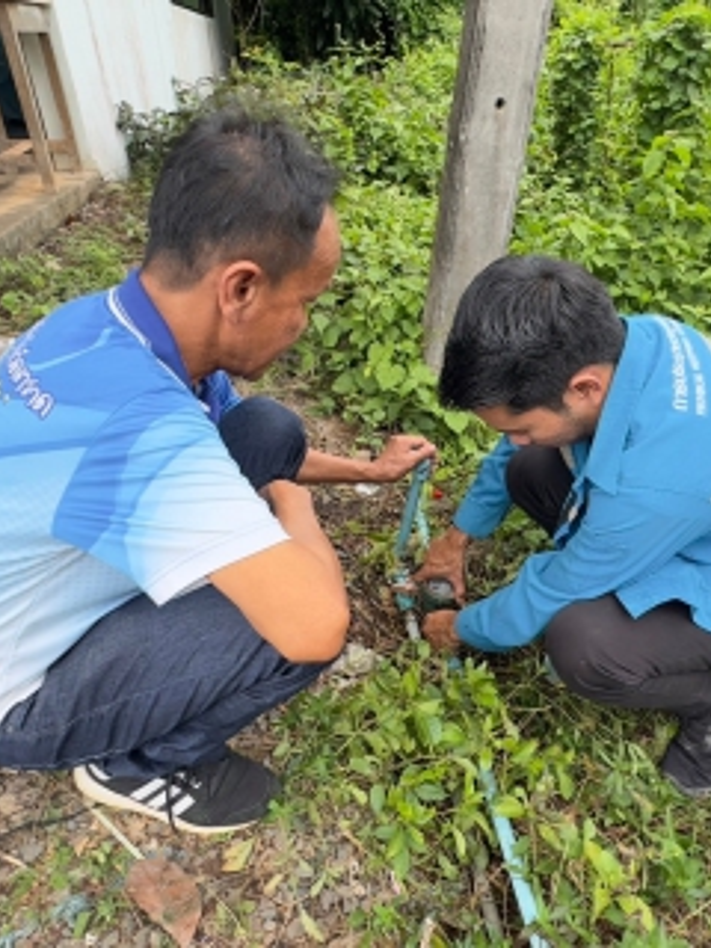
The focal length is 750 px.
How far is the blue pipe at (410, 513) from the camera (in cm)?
247.7
